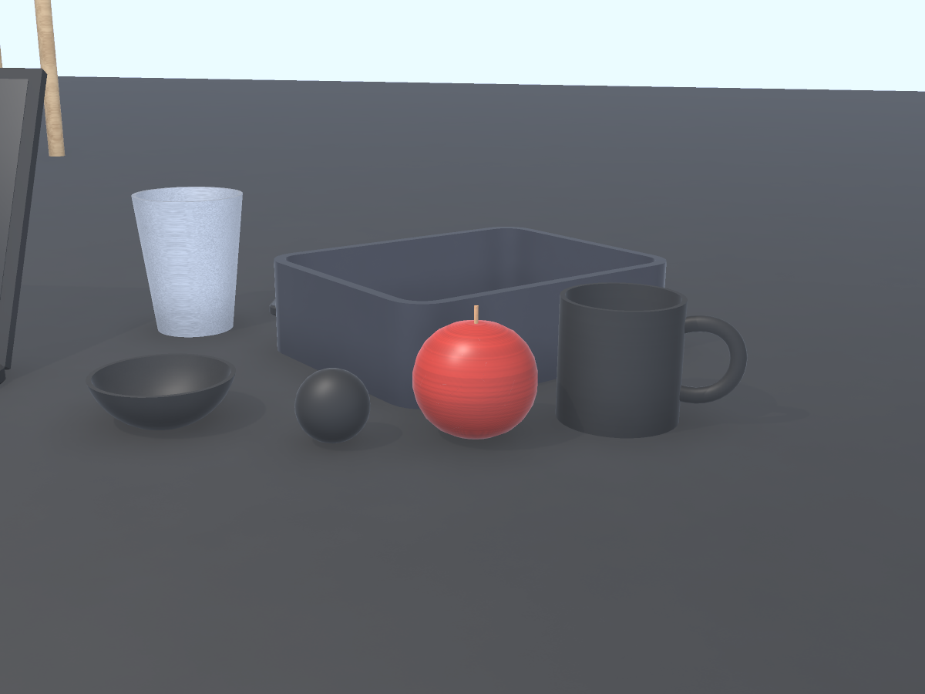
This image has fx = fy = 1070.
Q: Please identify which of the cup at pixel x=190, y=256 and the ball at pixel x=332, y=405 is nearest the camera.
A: ball
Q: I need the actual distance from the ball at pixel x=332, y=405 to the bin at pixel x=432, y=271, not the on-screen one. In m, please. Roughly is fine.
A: 0.31
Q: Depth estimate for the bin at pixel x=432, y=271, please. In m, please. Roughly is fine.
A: 0.87
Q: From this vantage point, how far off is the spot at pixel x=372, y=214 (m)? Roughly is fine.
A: 1.39
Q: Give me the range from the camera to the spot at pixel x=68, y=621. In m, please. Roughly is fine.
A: 0.42
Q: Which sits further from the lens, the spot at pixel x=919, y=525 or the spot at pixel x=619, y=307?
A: spot at pixel x=619, y=307
